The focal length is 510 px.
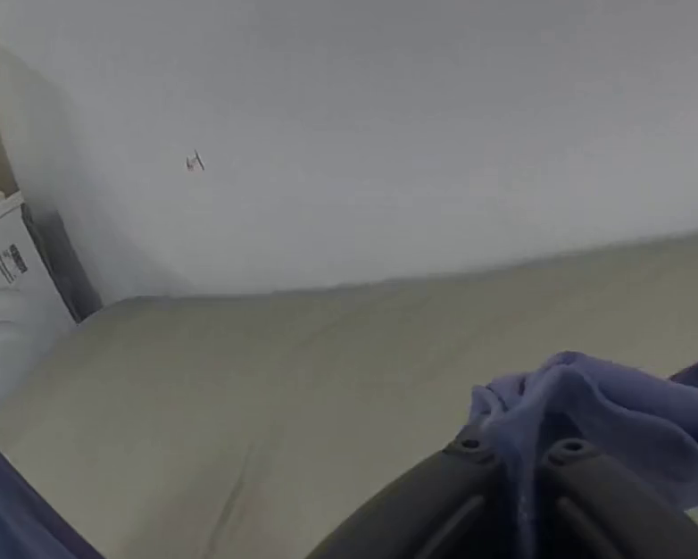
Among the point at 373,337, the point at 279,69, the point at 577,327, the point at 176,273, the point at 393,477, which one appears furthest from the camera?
the point at 176,273

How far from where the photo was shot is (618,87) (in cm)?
60.4

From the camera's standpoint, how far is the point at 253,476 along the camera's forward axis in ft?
1.825

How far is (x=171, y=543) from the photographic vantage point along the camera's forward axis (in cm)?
50.1

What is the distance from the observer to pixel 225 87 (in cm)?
88.7

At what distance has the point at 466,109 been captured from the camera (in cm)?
71.9

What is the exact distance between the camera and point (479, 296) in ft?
2.304

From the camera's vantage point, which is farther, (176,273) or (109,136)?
(176,273)

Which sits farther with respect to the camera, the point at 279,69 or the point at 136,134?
the point at 136,134

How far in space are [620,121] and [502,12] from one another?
23.9 centimetres

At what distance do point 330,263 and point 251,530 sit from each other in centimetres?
57.4

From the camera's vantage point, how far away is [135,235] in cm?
121.4

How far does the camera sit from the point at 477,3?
63.1 cm

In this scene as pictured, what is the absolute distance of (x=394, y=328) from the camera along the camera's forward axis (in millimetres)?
721

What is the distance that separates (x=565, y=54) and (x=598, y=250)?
297 millimetres

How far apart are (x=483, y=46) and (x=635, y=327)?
44.7 centimetres

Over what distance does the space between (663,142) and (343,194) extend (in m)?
0.540

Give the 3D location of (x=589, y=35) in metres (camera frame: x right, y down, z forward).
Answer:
(0.318, -0.338, 0.585)

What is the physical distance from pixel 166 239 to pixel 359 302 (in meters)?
0.568

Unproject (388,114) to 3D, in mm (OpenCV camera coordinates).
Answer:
(56, -258, 779)

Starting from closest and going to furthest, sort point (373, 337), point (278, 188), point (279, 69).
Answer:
1. point (373, 337)
2. point (279, 69)
3. point (278, 188)

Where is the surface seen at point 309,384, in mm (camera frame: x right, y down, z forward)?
(-57, 137, 677)

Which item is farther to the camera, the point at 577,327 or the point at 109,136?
the point at 109,136
